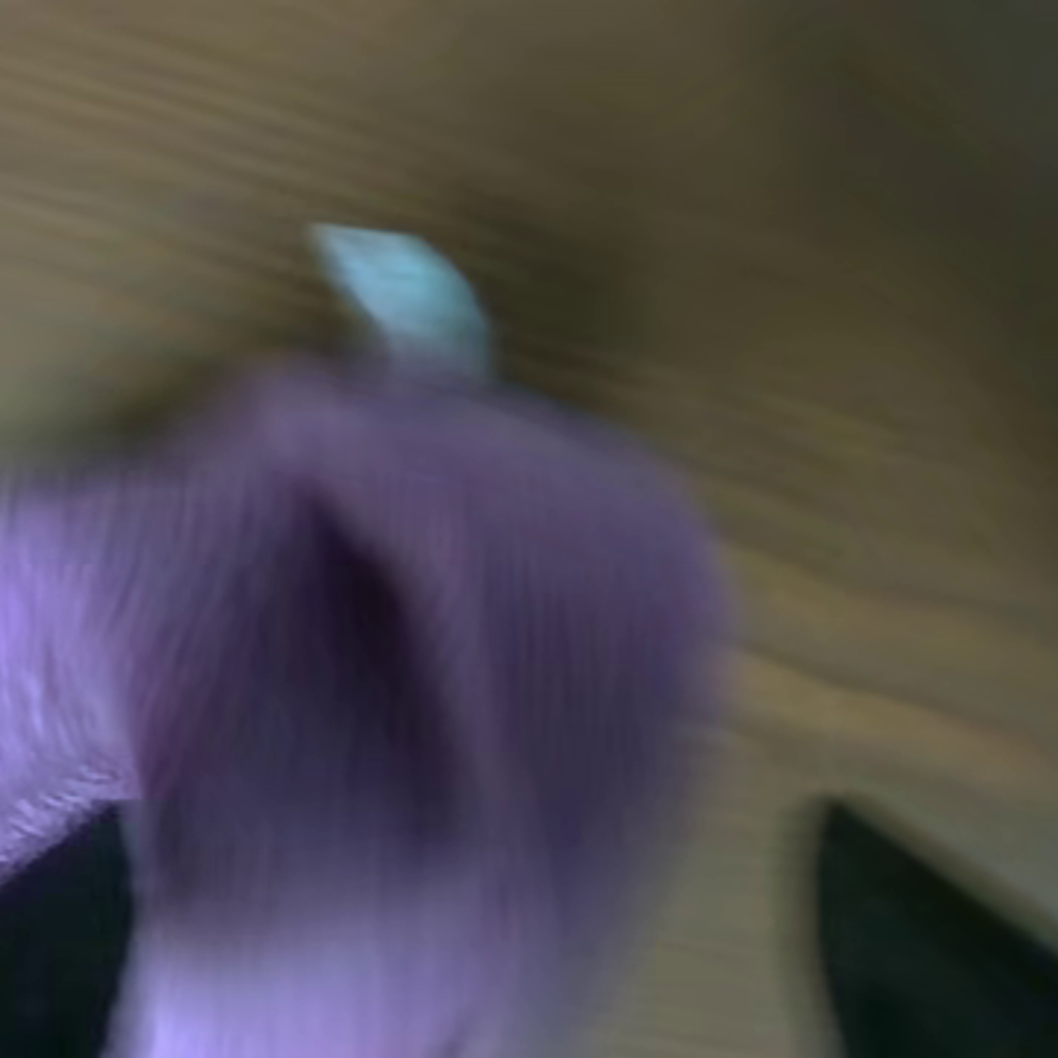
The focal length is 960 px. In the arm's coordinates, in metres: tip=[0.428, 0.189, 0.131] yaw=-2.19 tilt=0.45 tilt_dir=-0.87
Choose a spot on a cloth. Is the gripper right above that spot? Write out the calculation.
Cloth: at (327, 633)
Where the gripper would land: (392, 675)
Gap right in the image ≈ -0.015 m
Gap up in the image ≈ 0.010 m
Image right, in the arm's axes = (cos(yaw), sin(yaw)) = (cos(-2.19), sin(-2.19)) = (-0.580, -0.814)
Image up, in the arm's axes = (-sin(yaw), cos(yaw)) = (0.814, -0.580)
Move = gap right · image right + gap up · image up = -0.015 · (-0.580, -0.814) + 0.010 · (0.814, -0.580) = (0.017, 0.006) m
Goal = tip + move = (0.428, 0.189) + (0.017, 0.006) = (0.445, 0.195) m
Distance to move = √(0.017² + 0.006²) = 0.018 m
Lined up (within 0.02 m)? 0.018 < 0.02, so yes
